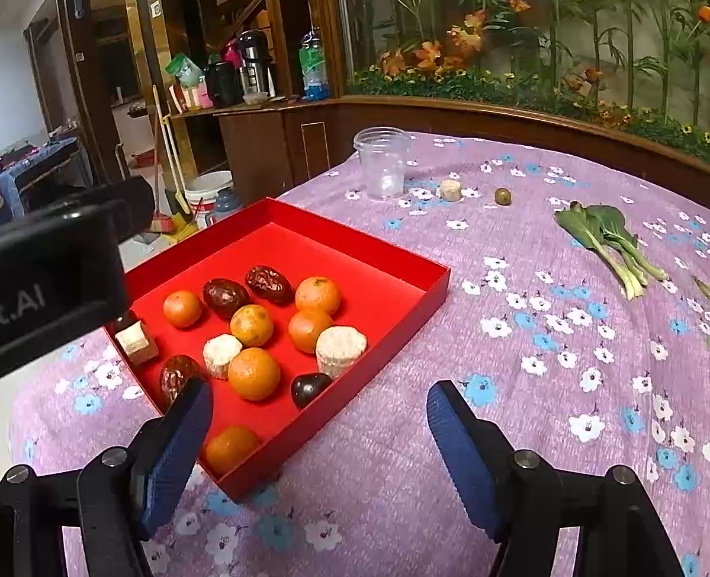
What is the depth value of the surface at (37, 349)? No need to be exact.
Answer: 4 centimetres
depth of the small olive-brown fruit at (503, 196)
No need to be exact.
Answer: 45 centimetres
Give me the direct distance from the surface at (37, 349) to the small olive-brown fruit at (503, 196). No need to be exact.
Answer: 50 centimetres
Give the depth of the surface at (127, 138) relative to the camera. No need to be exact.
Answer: 345 centimetres
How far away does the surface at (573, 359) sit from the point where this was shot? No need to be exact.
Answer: 25 centimetres
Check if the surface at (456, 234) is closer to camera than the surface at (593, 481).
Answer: no
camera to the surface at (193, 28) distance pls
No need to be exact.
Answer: 160 centimetres
